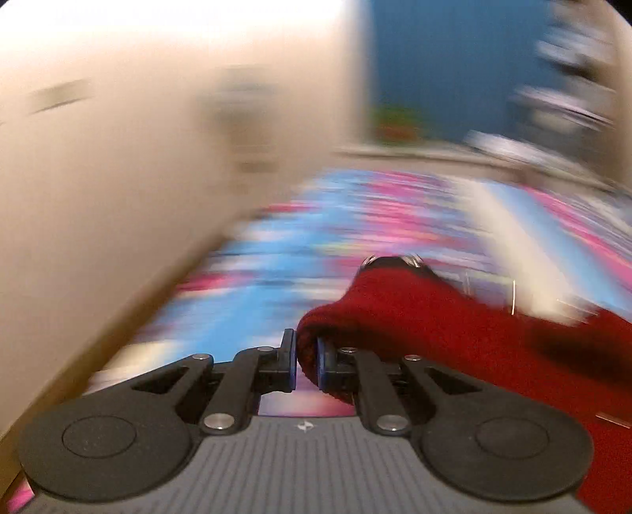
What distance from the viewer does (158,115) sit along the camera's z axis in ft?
3.883

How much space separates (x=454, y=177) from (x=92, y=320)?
65.48 inches

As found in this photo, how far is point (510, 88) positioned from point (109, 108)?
2.623 metres

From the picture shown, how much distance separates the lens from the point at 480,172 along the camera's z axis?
1104 millimetres

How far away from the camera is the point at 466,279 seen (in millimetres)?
440

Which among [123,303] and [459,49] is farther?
[459,49]

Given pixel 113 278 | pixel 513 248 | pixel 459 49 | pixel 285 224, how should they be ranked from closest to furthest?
1. pixel 513 248
2. pixel 285 224
3. pixel 113 278
4. pixel 459 49

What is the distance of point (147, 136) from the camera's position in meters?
1.167

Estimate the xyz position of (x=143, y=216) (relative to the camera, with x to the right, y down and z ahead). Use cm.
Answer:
(-78.9, -22.9, 124.8)

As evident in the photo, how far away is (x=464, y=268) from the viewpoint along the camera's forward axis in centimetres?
47.0

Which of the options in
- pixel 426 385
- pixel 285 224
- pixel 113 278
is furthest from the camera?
pixel 113 278

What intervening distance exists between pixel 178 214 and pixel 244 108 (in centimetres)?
72.8

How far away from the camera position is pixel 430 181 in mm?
976

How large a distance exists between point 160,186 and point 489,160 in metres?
1.864

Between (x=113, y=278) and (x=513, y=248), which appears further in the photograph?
(x=113, y=278)

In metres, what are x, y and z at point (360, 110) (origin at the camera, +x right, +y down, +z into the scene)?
(0.330, -0.946, 1.612)

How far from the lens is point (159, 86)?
44.71 inches

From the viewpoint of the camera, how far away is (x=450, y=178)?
101.6 centimetres

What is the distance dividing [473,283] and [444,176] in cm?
77.0

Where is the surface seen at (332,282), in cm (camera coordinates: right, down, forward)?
(4.1, 2.9, 47.1)

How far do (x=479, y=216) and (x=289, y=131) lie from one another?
1.442 meters

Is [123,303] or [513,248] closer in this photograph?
[513,248]

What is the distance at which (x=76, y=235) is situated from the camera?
3.024ft
